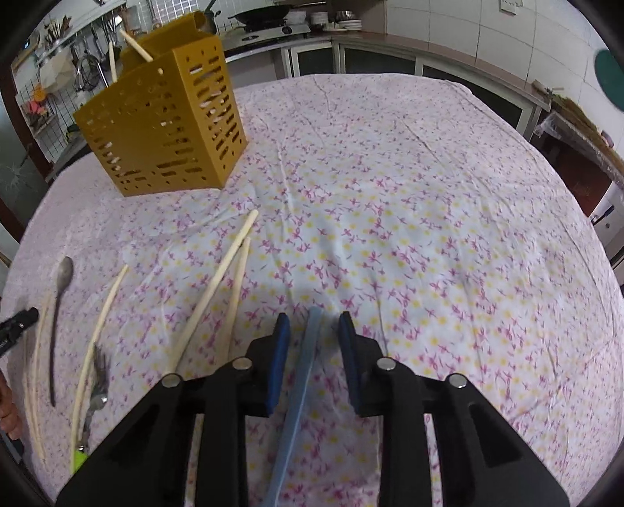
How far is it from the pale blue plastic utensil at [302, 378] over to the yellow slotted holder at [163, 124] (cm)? approximately 20.7 cm
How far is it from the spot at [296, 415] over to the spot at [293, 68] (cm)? approximately 134.1 cm
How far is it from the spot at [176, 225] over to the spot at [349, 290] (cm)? approximately 15.1 cm
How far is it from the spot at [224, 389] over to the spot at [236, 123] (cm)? approximately 23.3 cm
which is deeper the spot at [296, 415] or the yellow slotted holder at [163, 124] the yellow slotted holder at [163, 124]
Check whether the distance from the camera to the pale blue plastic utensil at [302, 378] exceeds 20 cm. no
